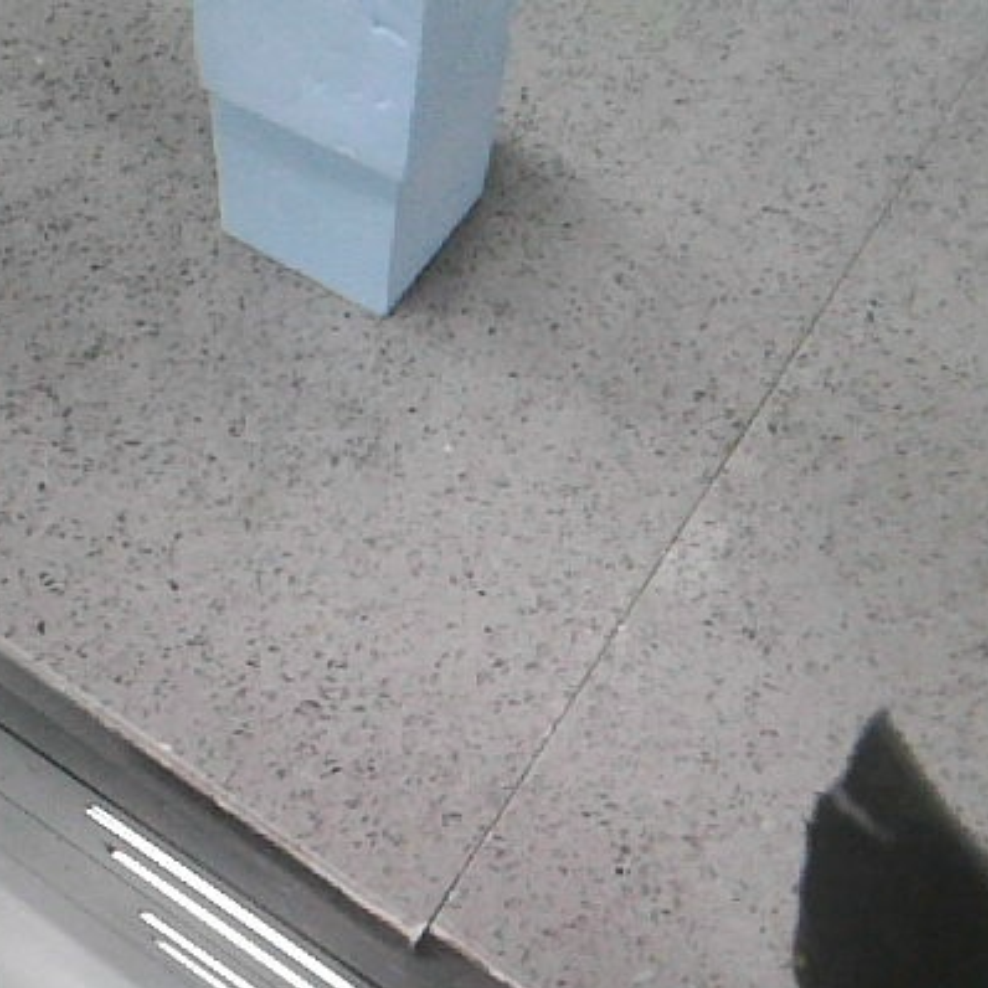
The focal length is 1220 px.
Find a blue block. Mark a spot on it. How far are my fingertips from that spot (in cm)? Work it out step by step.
Where the fingertips would meet: pixel (386, 902), depth ≈ 11.7 cm
Blue block: pixel (353, 105), depth ≈ 29.7 cm
Forward = object depth - fingertip depth = 29.7 - 11.7 = 18.0 cm
Right of the fingertips ≈ -0.3 cm
Down from the fingertips ≈ -14.3 cm
Total distance = √(forward² + right² + down²) = √(18.0² + (-0.3)² + (-14.3)²) = 23.0 cm
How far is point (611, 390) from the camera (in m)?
0.35
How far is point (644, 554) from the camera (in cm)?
33.1
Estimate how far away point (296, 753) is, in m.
0.30
